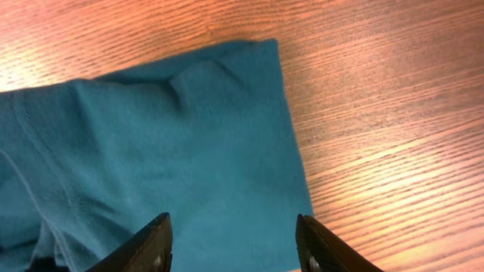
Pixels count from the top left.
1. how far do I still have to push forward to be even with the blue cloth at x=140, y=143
Counting only the direction the gripper points, the blue cloth at x=140, y=143 is ahead of the jaw tips by 3.5 inches.
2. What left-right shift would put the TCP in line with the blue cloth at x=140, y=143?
Laterally, the blue cloth at x=140, y=143 lies away from the gripper tips by 2.9 inches left.
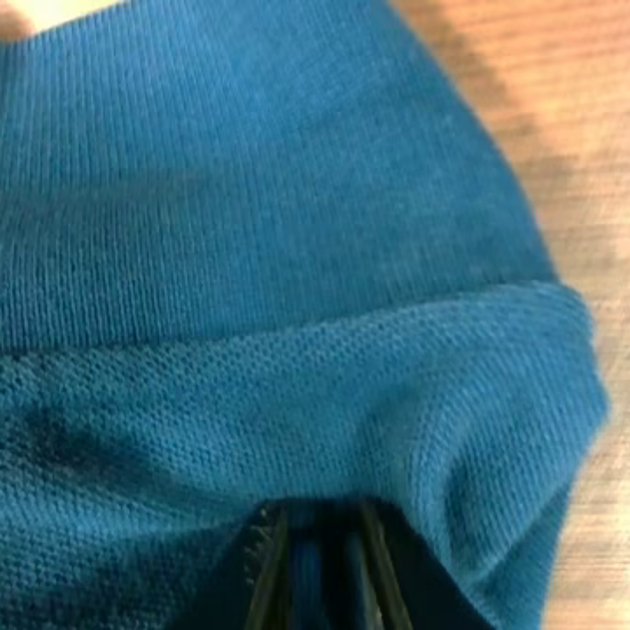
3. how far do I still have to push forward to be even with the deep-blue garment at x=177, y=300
Counting only the direction the gripper points, the deep-blue garment at x=177, y=300 is ahead of the jaw tips by 0.6 inches.
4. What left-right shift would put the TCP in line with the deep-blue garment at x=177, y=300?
Laterally, the deep-blue garment at x=177, y=300 lies away from the gripper tips by 1.0 inches left.
